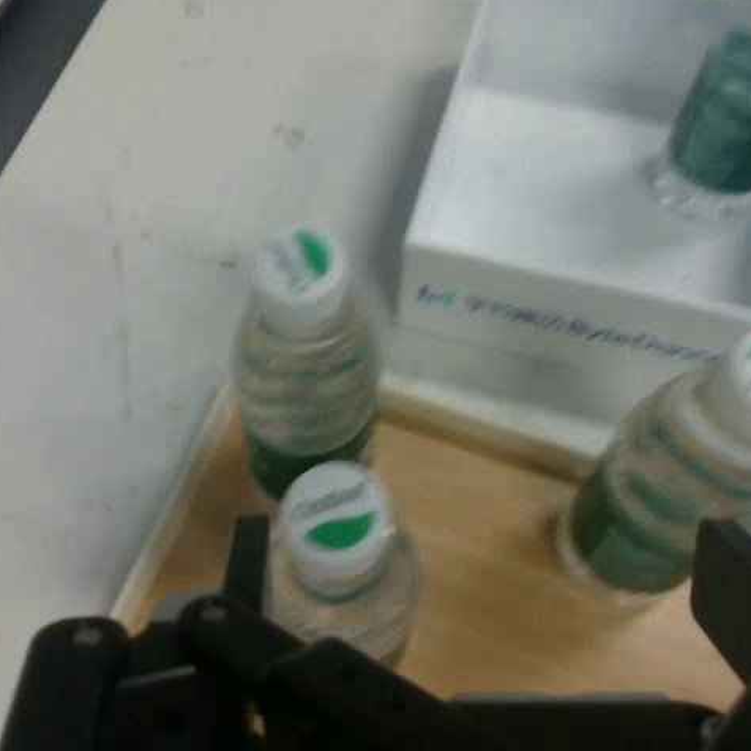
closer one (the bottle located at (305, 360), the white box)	The bottle
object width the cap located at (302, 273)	3.1 cm
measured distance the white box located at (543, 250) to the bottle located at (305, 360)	24.3 cm
